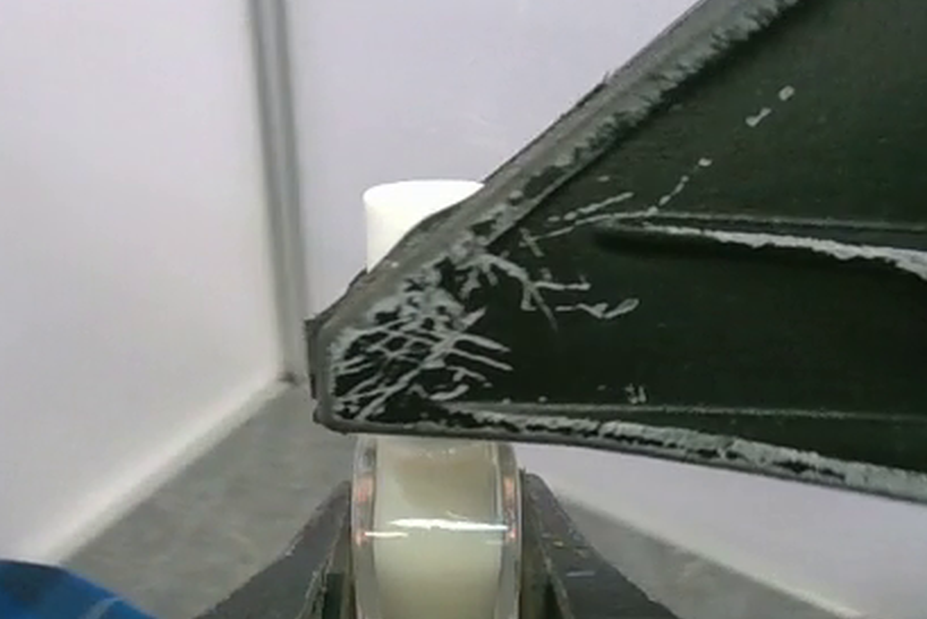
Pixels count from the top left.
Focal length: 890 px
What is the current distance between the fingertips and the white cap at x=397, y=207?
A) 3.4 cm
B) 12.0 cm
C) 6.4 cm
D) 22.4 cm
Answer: C) 6.4 cm
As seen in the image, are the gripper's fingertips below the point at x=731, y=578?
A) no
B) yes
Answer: A) no
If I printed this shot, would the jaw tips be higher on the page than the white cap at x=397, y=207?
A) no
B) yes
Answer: A) no
